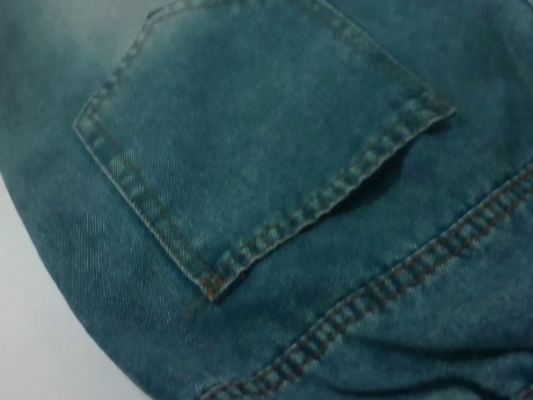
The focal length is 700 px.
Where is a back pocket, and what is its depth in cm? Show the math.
Location: (253, 114)
Endpoints: (126, 202), (353, 23)
Apparent span = √((353 − 126)² + (202 − 23)²) = 289 px
True span ≈ 12.5 cm
Distance = focal length × true span / apparent span = 700 × 12.5 / 289 = 30.3 cm
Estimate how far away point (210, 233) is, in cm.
26.6
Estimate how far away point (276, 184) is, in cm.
27.3
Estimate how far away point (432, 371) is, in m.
0.227
